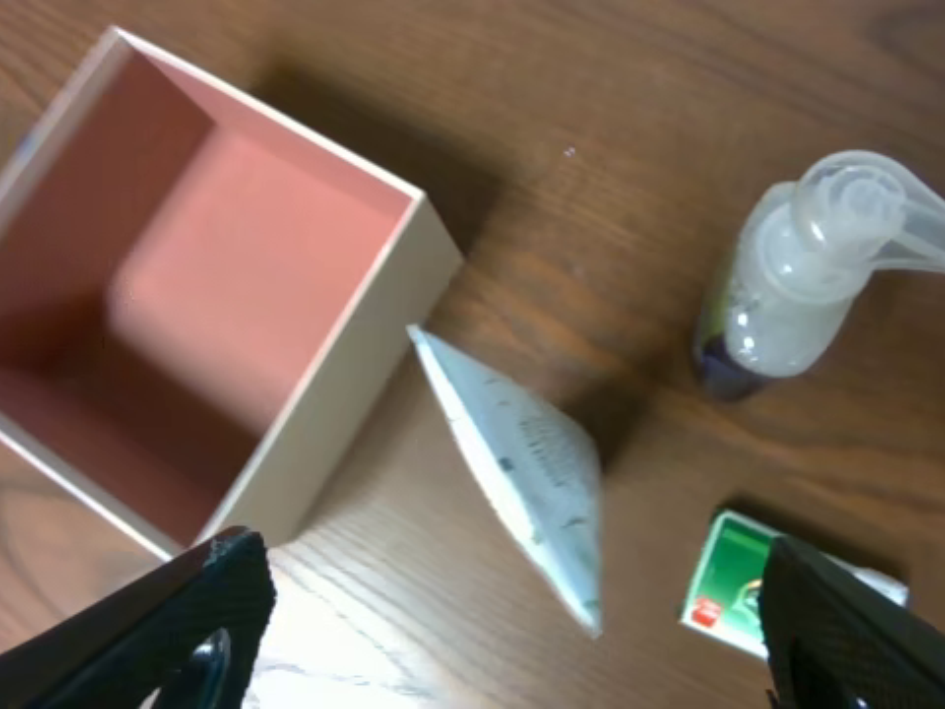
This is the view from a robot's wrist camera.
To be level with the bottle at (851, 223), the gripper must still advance 11 centimeters.
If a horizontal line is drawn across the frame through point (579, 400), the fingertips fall below it.
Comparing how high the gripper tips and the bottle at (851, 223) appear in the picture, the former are lower.
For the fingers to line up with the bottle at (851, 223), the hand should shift 10 centimeters right.
